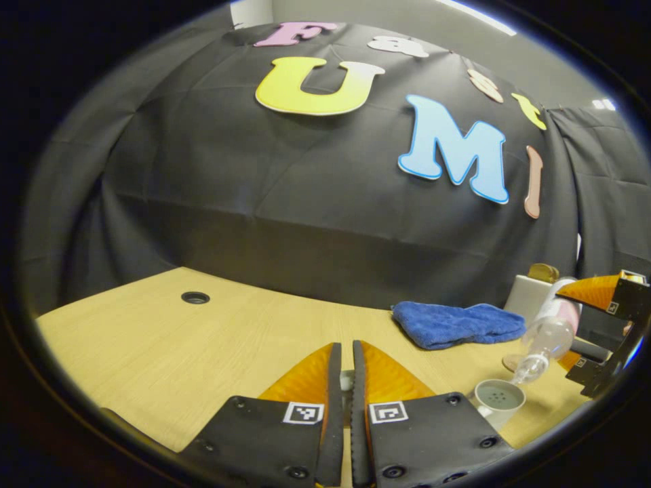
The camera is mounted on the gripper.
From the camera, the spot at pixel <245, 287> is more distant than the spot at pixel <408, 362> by 226 mm.
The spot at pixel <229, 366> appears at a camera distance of 196 mm.
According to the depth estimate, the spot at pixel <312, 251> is 496 mm from the camera.
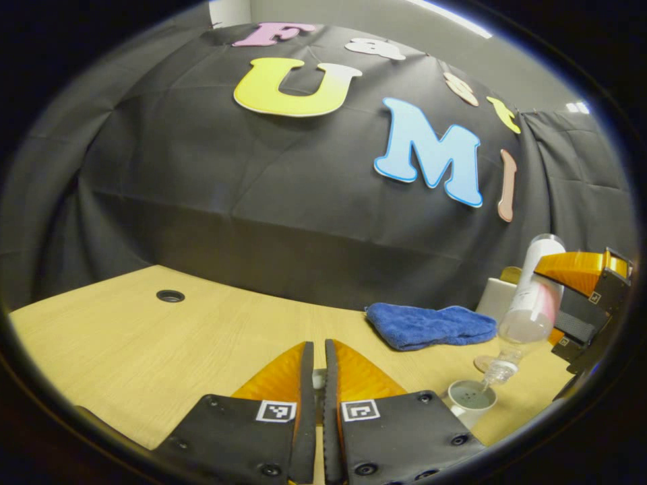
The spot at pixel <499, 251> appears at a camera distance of 580 mm.
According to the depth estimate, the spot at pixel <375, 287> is 525 mm from the camera.
